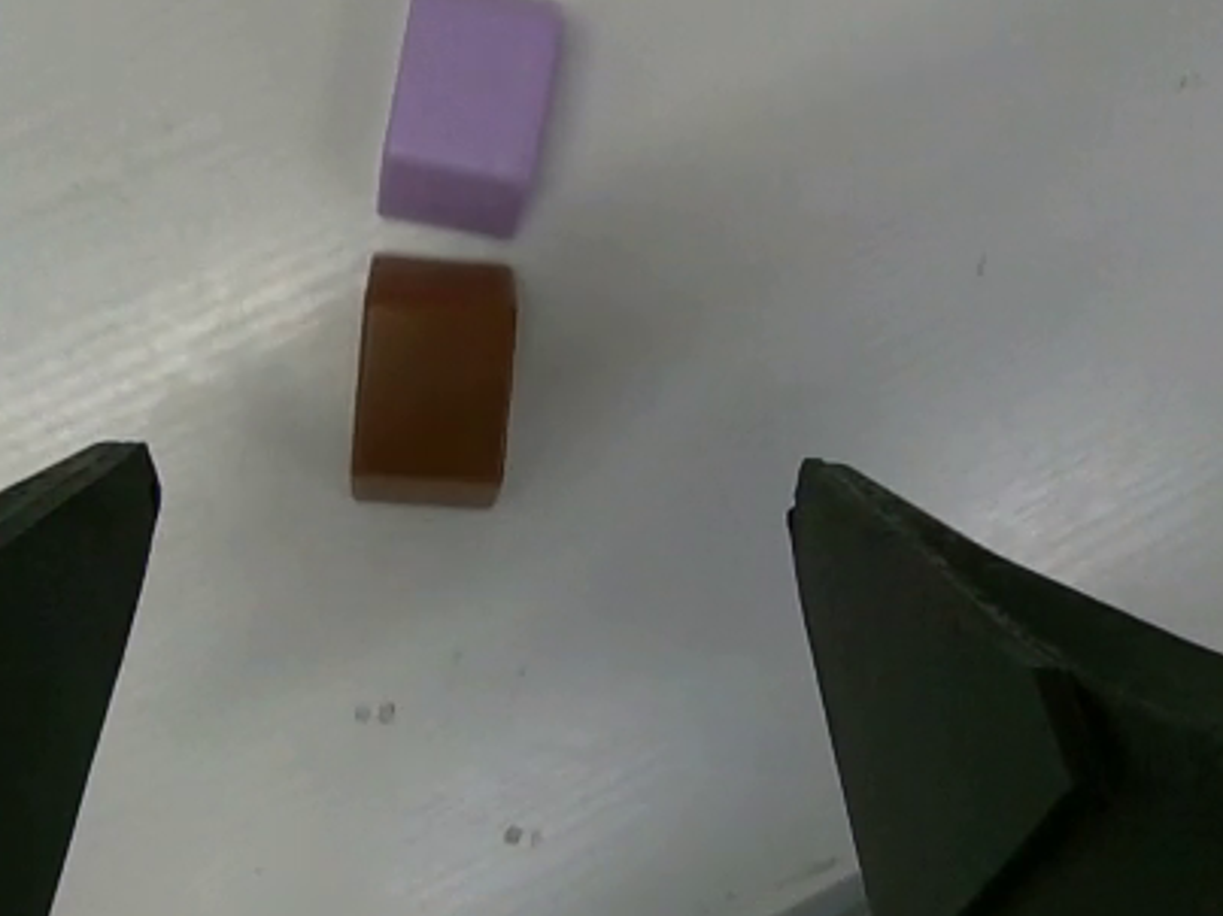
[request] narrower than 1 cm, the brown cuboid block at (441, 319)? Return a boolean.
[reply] False
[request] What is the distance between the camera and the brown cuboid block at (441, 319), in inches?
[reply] Roughly 8.8 in.
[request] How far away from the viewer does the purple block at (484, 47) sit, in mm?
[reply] Roughly 228 mm.
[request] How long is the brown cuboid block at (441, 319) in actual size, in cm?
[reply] Roughly 4.8 cm.
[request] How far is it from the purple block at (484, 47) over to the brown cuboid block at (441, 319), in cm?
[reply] Roughly 5.3 cm.
